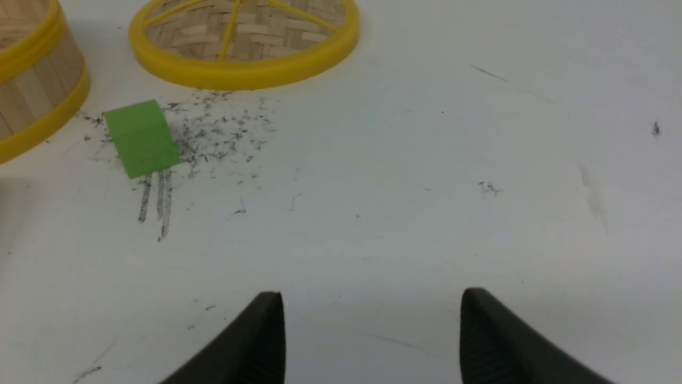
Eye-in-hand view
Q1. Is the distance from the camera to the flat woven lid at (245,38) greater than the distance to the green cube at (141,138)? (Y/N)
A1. Y

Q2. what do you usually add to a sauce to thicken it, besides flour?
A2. cornstarch mixed with cold water

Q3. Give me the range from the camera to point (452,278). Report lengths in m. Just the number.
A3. 0.26

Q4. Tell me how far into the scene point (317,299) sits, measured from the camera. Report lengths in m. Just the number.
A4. 0.25

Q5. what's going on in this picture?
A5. a gripper's two dark fingers point over a scuffed white table with a small green block and some woven, yellow-rimmed basket pieces near the top left.

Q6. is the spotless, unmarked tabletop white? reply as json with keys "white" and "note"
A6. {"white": true, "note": "the tabletop is whitish, but it isn't spotless; it has dark scuffs and marks on it"}

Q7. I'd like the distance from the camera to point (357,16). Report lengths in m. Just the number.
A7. 0.47

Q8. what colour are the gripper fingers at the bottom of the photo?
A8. black

